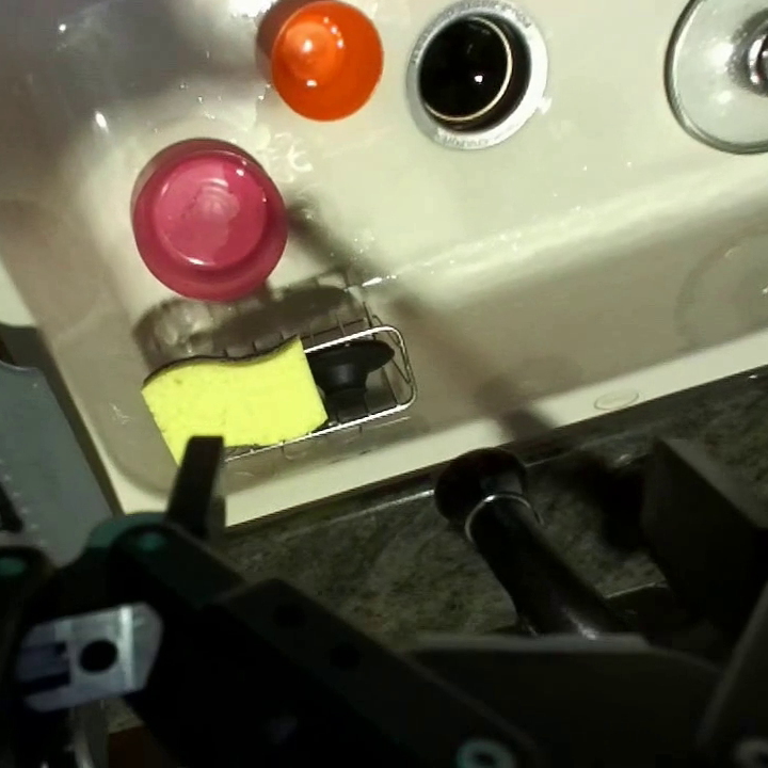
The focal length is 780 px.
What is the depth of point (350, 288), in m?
0.690
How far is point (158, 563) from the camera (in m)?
0.110
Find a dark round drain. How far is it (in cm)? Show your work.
Position in the image: (476, 62)
Edge pixels: (424, 54), (520, 94)
Size in pixels = √((520 − 424)² + (94 − 54)²) = 104 px
Real size ≈ 8.5 cm
Depth = focal length × real size ÷ size in pixels = 780 × 8.5 ÷ 104 = 63.8 cm
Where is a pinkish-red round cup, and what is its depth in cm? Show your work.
Position in the image: (210, 225)
Edge pixels: (195, 140), (222, 301)
Size in pixels = √((222 − 195)² + (301 − 140)²) = 163 px
Real size ≈ 12.9 cm
Depth = focal length × real size ÷ size in pixels = 780 × 12.9 ÷ 163 = 61.7 cm
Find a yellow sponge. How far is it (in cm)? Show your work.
Position in the image: (249, 398)
Edge pixels: (154, 416), (315, 385)
Size in pixels = √((315 − 154)² + (416 − 385)²) = 164 px
Real size ≈ 11.4 cm
Depth = focal length × real size ÷ size in pixels = 780 × 11.4 ÷ 164 = 54.2 cm
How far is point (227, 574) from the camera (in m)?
0.105
